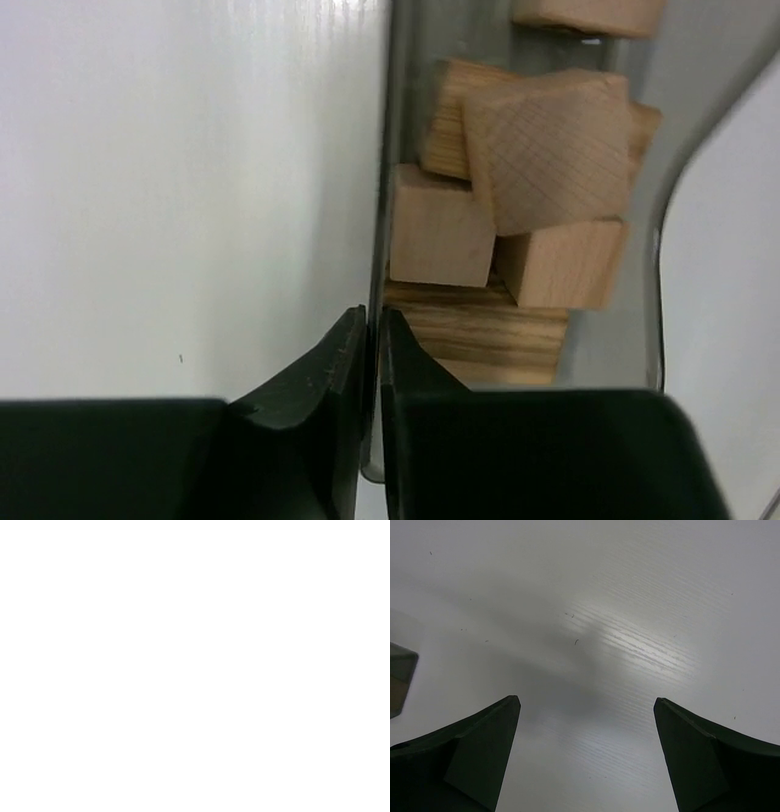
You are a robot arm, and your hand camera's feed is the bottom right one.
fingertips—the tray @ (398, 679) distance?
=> About 203 millimeters from the tray @ (398, 679).
